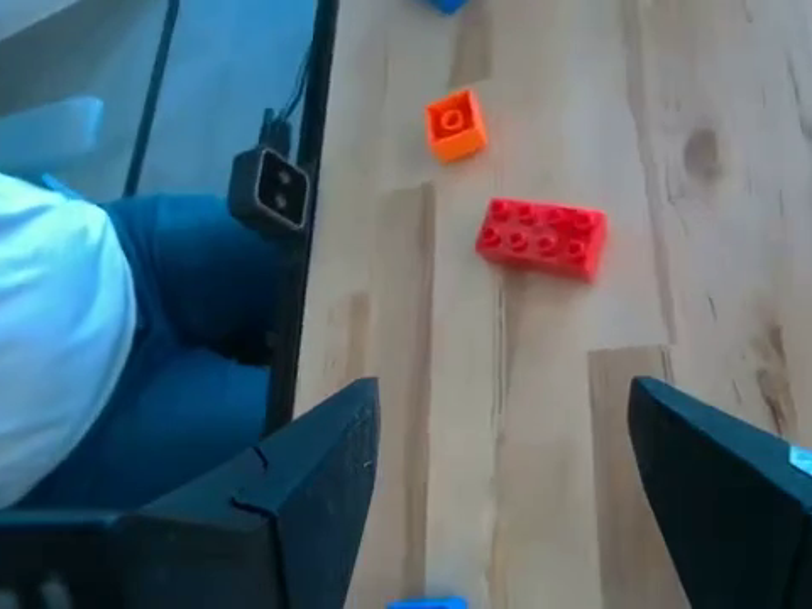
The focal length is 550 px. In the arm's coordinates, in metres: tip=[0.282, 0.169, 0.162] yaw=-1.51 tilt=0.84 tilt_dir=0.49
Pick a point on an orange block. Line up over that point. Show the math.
Orange block: pixel (454, 124)
Going straight down, the gripper lands at: (634, 473)
Gap right in the image ≈ -0.079 m
Gap up in the image ≈ 0.208 m
Image right, in the arm's axes = (cos(yaw), sin(yaw)) = (cos(-1.51), sin(-1.51)) = (0.061, -0.998)
Image up, in the arm's axes = (-sin(yaw), cos(yaw)) = (0.998, 0.061)
Move = gap right * image right + gap up * image up = -0.079 * (0.061, -0.998) + 0.208 * (0.998, 0.061) = (0.203, 0.092) m
New position = tip + move = (0.282, 0.169) + (0.203, 0.092) = (0.485, 0.261) m
Length of the move = sqrt(0.203^2 + 0.092^2) = 0.223 m
Lined up before moving (within 0.02 m)? 0.223 >= 0.02, so no
